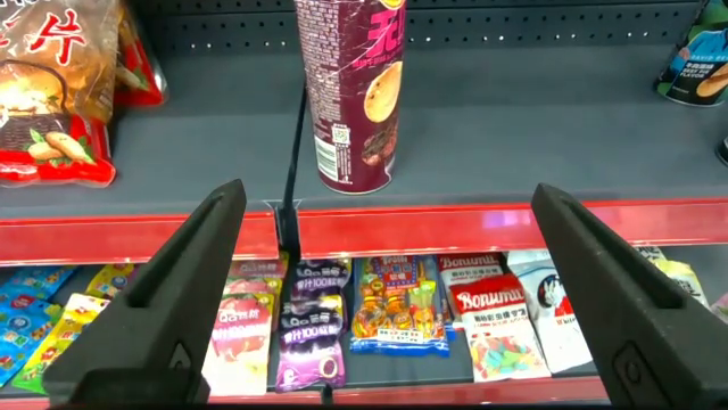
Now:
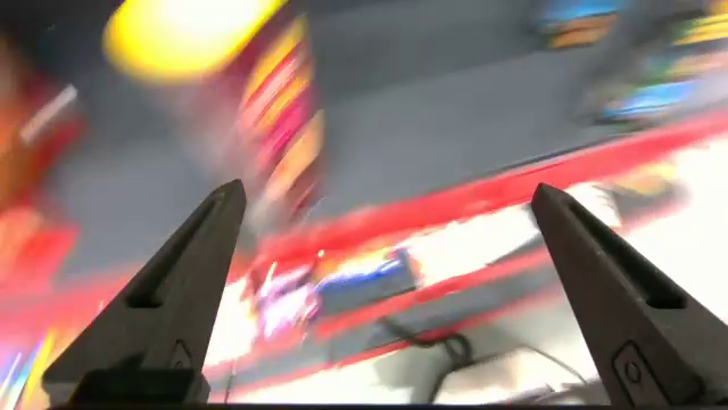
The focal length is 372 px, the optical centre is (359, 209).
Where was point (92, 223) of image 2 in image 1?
[137, 166]
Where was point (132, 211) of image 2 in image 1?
[180, 163]
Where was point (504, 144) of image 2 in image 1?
[607, 169]
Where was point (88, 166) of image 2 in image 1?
[156, 121]
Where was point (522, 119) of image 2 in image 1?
[629, 150]
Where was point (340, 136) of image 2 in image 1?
[415, 135]
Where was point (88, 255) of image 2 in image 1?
[119, 192]
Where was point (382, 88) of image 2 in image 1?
[466, 105]
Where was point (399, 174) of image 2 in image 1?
[478, 177]
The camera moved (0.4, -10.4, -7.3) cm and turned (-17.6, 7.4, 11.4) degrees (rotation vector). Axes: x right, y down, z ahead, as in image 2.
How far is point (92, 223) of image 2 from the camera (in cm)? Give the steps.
Match in image 1: (137, 166)
Lens distortion: small
Without the rotation = (137, 166) rotated by (17.6, -7.4, -11.4) degrees = (29, 92)
Shift in y = 92 - 223 = -131 px
Pixels from centre = 92 - 209 = -117 px
Depth = (focal length * move down - pixels from centre * move ahead) / shift = (372 * (-10.4) - (-117) * (-7.3)) / (-131) = (-3868.8 - 854.1) / (-131) = -4722.9 / (-131) = 36.1 cm
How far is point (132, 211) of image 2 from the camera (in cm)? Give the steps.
Match in image 1: (180, 163)
Lens distortion: small
Without the rotation = (180, 163) rotated by (17.6, -7.4, -11.4) degrees = (80, 80)
Shift in y = 80 - 211 = -131 px
Pixels from centre = 80 - 209 = -129 px
Depth = (focal length * move down - pixels from centre * move ahead) / shift = (372 * (-10.4) - (-129) * (-7.3)) / (-131) = (-3868.8 - 941.7) / (-131) = -4810.5 / (-131) = 36.7 cm
